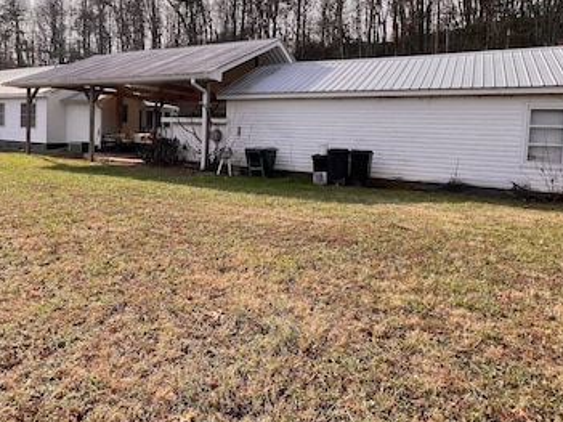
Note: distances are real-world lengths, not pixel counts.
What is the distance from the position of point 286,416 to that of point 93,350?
1.30m

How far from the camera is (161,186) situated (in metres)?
9.40

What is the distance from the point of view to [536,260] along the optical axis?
212 inches

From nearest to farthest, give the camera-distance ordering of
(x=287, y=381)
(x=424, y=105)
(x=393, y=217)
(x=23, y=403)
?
(x=23, y=403) < (x=287, y=381) < (x=393, y=217) < (x=424, y=105)

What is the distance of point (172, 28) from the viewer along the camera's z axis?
27387 mm

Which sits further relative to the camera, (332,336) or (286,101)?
(286,101)

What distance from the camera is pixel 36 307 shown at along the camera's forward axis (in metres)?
3.32

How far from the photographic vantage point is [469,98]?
10.1 meters

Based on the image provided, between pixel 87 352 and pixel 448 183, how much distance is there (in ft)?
30.6

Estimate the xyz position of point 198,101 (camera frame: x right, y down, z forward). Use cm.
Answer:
(-304, -393, 1498)

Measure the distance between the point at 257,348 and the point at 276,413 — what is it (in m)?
0.61

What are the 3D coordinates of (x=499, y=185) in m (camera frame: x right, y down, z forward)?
(4.59, -0.65, 10.20)

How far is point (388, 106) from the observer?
1077cm

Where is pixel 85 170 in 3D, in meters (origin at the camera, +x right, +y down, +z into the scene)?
(-5.52, -1.12, 11.52)

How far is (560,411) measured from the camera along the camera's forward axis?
2683mm

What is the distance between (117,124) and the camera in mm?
18424

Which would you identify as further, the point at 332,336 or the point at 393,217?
the point at 393,217

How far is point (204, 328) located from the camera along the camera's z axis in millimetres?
3249

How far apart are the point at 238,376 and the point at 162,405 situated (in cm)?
49

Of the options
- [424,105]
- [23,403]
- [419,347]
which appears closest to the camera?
[23,403]

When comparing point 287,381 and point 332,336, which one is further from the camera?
point 332,336

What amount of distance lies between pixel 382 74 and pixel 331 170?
2934mm

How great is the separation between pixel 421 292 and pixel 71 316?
9.65 ft
